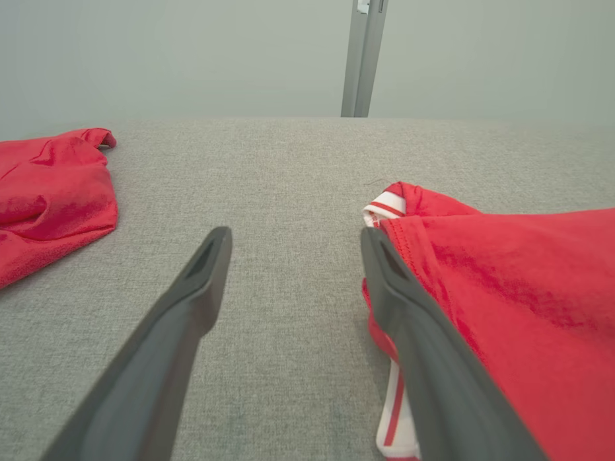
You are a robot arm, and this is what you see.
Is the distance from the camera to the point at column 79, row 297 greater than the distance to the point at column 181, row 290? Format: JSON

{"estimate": true}

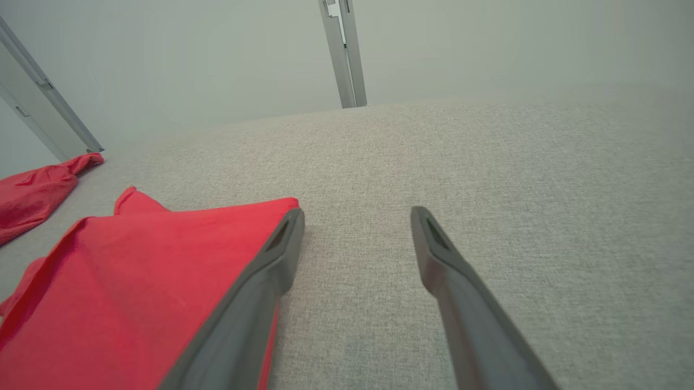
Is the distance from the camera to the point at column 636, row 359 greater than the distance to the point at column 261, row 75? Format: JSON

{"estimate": false}

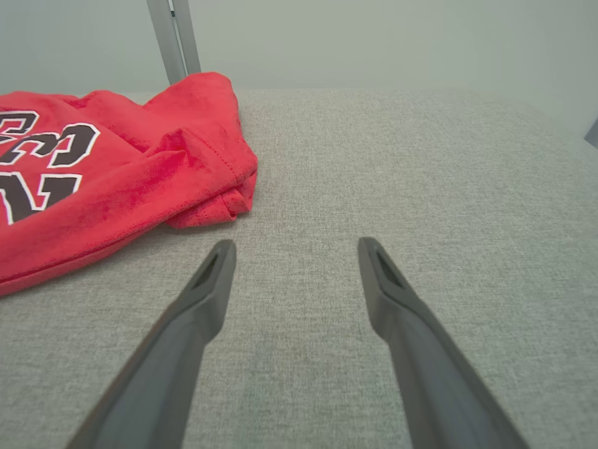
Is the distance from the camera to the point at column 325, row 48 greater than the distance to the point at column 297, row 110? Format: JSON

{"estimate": true}

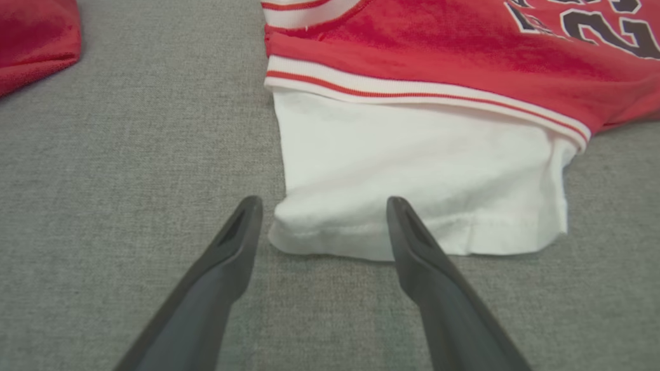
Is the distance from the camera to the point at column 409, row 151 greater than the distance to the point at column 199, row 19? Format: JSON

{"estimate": false}

